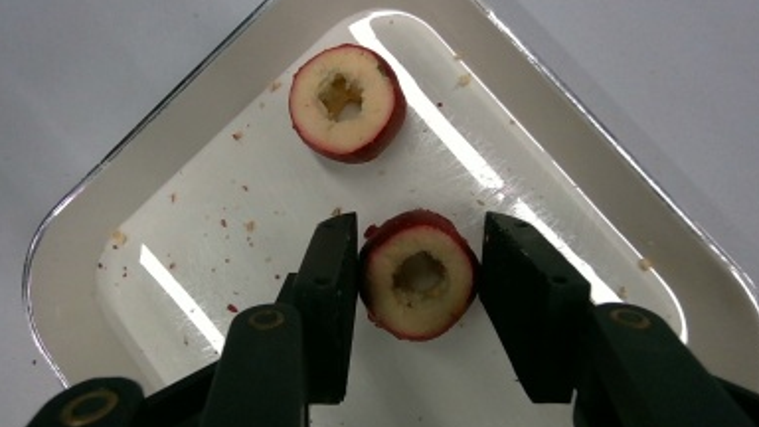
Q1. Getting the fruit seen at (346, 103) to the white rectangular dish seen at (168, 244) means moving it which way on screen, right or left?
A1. Left

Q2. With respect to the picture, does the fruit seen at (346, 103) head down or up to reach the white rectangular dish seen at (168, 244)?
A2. Down

